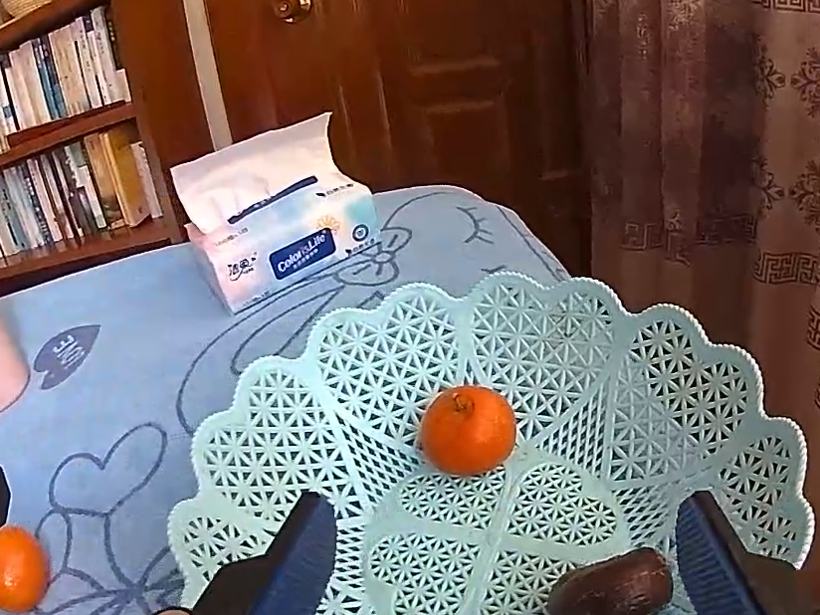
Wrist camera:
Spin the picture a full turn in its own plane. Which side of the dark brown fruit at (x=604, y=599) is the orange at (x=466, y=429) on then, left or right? left
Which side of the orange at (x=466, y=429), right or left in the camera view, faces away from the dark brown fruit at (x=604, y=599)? left
